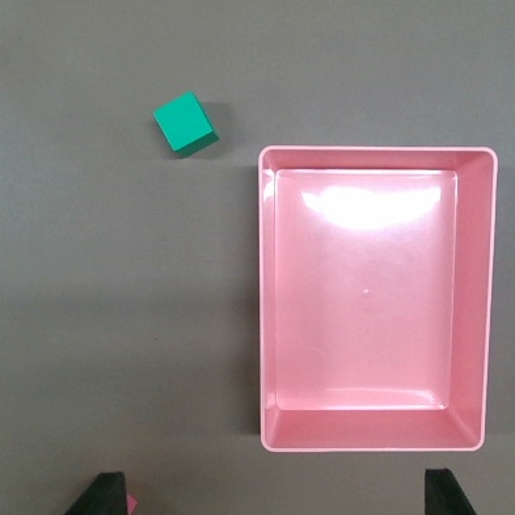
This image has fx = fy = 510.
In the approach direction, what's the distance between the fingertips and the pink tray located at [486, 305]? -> 0.366 m
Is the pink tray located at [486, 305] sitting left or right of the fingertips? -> right
